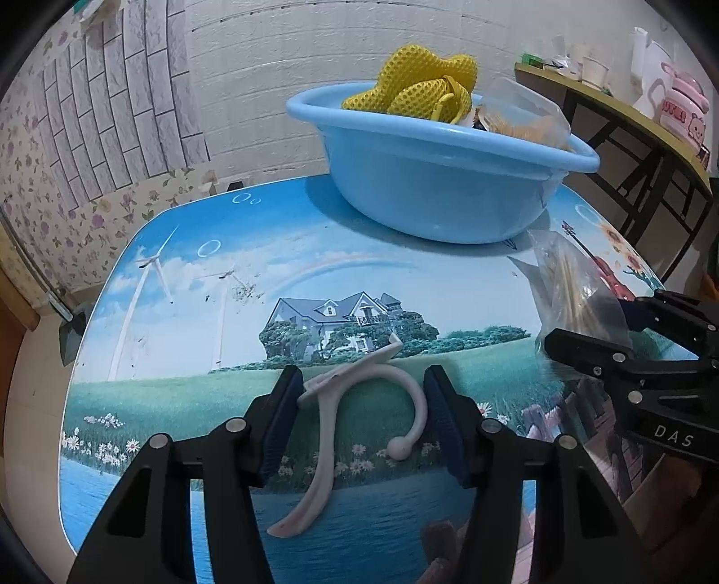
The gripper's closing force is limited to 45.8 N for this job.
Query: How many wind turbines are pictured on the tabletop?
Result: There are two wind turbines pictured on the tabletop.
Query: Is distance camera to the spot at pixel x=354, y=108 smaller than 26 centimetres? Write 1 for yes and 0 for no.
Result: 1
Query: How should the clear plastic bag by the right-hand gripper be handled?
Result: Grip it gently around the thin sticks inside so the bag doesn't tear or spill.
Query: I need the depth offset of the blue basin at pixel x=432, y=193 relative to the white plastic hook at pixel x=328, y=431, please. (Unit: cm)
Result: It's 3.9 centimetres farther away.
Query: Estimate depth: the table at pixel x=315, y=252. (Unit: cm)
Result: Somewhere near 18.9 centimetres.
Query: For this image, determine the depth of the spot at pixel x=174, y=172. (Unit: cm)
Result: Approximately 60.9 centimetres.
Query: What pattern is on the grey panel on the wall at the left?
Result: It has a brick pattern with dark lines between the bricks.
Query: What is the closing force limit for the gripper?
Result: 45.8 N
